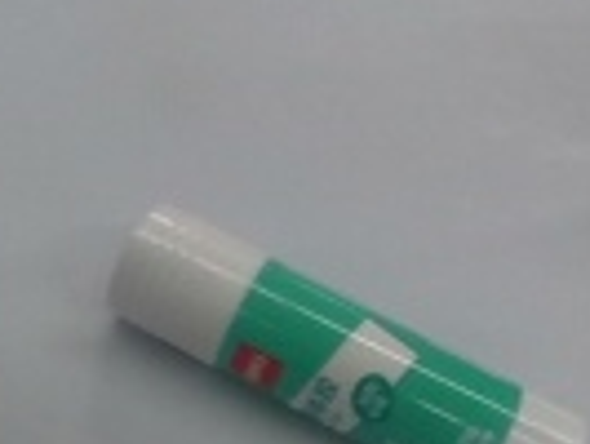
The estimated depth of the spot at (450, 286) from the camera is 239 millimetres.
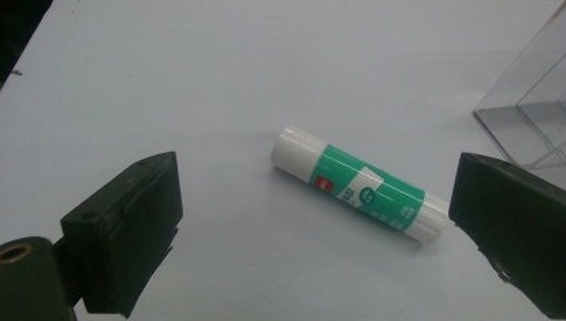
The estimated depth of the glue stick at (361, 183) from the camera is 154 millimetres.
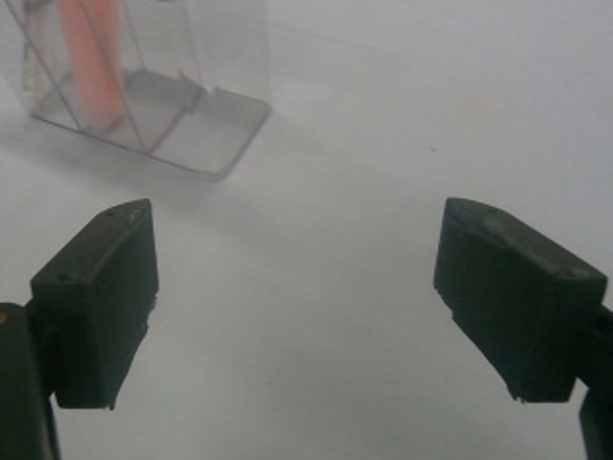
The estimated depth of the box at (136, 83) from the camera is 163 millimetres.
